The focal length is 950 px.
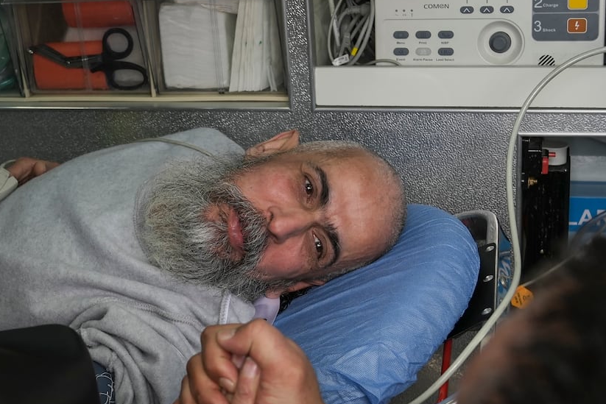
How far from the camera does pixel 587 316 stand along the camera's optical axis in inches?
19.7

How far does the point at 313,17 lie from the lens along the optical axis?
1.99m

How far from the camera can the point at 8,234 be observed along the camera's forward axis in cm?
175

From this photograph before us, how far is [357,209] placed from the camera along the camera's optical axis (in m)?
1.83

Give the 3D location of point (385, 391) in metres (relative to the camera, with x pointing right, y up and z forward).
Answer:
(0.13, -0.31, 1.57)

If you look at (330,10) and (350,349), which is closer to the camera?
(350,349)

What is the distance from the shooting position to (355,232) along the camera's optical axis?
183 centimetres

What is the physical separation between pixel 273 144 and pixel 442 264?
0.45 metres

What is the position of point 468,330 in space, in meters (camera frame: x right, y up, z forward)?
(0.32, -0.25, 1.88)

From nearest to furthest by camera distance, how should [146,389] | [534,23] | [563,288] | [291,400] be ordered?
[563,288]
[291,400]
[146,389]
[534,23]

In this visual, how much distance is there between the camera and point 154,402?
5.02 feet

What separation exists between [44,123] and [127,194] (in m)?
0.53

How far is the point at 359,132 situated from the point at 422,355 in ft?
1.88

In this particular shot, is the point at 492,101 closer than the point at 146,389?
No

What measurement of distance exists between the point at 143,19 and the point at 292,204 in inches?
23.7

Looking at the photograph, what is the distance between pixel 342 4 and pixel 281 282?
639mm

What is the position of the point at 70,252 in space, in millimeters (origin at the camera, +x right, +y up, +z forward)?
(-427, -92, 1705)

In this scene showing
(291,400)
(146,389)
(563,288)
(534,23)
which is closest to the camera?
(563,288)

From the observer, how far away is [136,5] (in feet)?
6.84

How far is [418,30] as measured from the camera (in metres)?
1.95

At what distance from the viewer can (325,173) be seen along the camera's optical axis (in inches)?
72.3

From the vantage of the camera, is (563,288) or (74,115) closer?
(563,288)

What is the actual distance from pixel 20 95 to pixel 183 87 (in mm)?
417
